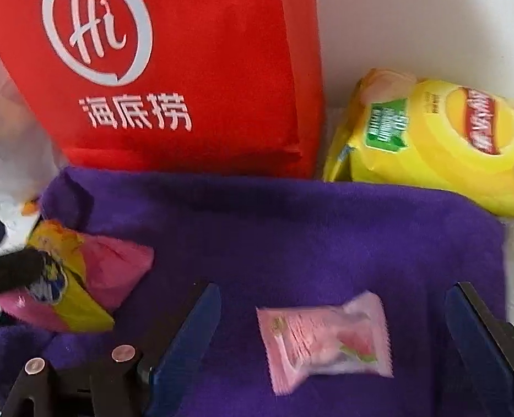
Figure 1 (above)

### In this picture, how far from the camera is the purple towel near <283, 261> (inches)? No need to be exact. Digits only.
9

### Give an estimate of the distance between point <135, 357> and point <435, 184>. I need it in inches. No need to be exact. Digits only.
8

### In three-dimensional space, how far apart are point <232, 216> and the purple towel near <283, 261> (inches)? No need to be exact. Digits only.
2

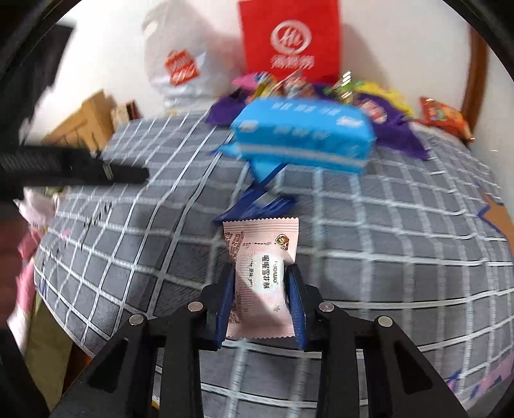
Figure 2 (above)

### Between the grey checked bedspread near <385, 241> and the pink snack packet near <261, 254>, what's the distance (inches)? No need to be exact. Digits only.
5

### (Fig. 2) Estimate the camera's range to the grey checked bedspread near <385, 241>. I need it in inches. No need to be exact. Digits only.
6

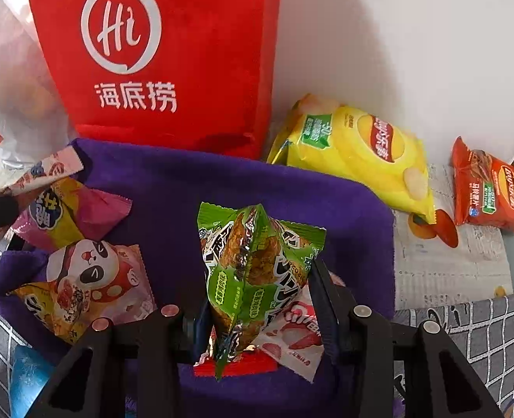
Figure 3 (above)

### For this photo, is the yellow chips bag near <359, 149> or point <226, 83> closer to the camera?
point <226, 83>

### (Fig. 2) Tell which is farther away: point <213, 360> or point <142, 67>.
point <142, 67>

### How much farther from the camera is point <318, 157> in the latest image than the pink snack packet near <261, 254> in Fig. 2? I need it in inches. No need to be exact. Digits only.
3

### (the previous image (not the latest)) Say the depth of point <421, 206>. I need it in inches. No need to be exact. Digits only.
7

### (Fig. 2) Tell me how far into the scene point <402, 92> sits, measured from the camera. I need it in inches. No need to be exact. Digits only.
15

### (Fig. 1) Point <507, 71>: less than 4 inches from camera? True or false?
False.

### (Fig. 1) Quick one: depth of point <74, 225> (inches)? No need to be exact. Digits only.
11

